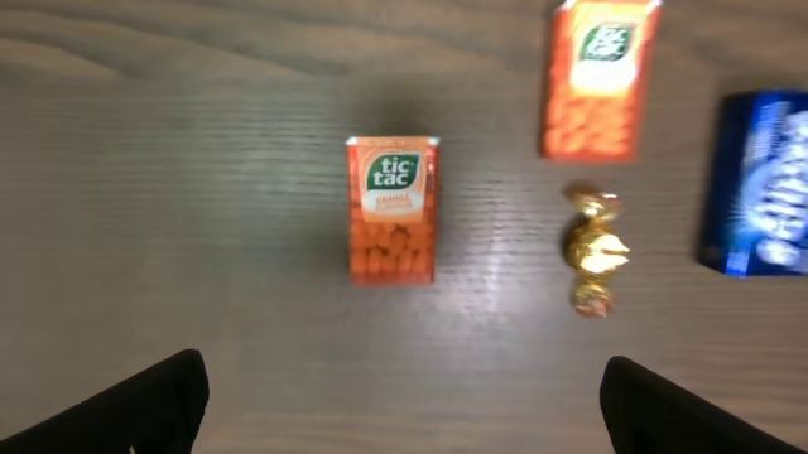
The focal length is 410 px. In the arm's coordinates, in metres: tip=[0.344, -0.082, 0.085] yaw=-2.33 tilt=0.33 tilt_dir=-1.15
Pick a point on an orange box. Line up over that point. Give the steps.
Orange box: pixel (392, 162)
Where the gripper would land: (383, 277)
Gap right in the image ≈ 0.003 m
Gap up in the image ≈ 0.050 m
Image right, in the arm's axes = (cos(yaw), sin(yaw)) = (cos(-2.33), sin(-2.33)) = (-0.688, -0.725)
Image up, in the arm's axes = (-sin(yaw), cos(yaw)) = (0.725, -0.688)
Move = gap right × image right + gap up × image up = 0.003 × (-0.688, -0.725) + 0.050 × (0.725, -0.688) = (0.034, -0.037) m
New position = tip + move = (0.344, -0.082) + (0.034, -0.037) = (0.378, -0.119) m
Distance to move = √(0.034² + (-0.037)²) = 0.050 m
Lined up to begin with (within 0.02 m)? 0.050 ≥ 0.02, so no
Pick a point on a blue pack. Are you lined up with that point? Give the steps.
Blue pack: pixel (753, 245)
Where the gripper would land: (383, 277)
Gap right in the image ≈ 0.157 m
Gap up in the image ≈ 0.016 m
Image right, in the arm's axes = (cos(yaw), sin(yaw)) = (cos(-2.33), sin(-2.33)) = (-0.688, -0.725)
Image up, in the arm's axes = (-sin(yaw), cos(yaw)) = (0.725, -0.688)
Move = gap right × image right + gap up × image up = 0.157 × (-0.688, -0.725) + 0.016 × (0.725, -0.688) = (-0.096, -0.125) m
New position = tip + move = (0.344, -0.082) + (-0.096, -0.125) = (0.248, -0.207) m
Distance to move = √((-0.096)² + (-0.125)²) = 0.158 m
Lined up (within 0.02 m)? 0.158 ≥ 0.02, so no
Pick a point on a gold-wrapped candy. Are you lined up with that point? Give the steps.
Gold-wrapped candy: pixel (596, 250)
Where the gripper would land: (383, 277)
Gap right in the image ≈ 0.094 m
Gap up in the image ≈ 0.012 m
Image right, in the arm's axes = (cos(yaw), sin(yaw)) = (cos(-2.33), sin(-2.33)) = (-0.688, -0.725)
Image up, in the arm's axes = (-sin(yaw), cos(yaw)) = (0.725, -0.688)
Move = gap right × image right + gap up × image up = 0.094 × (-0.688, -0.725) + 0.012 × (0.725, -0.688) = (-0.056, -0.076) m
New position = tip + move = (0.344, -0.082) + (-0.056, -0.076) = (0.288, -0.158) m
Distance to move = √((-0.056)² + (-0.076)²) = 0.094 m
Lined up (within 0.02 m)? 0.094 ≥ 0.02, so no
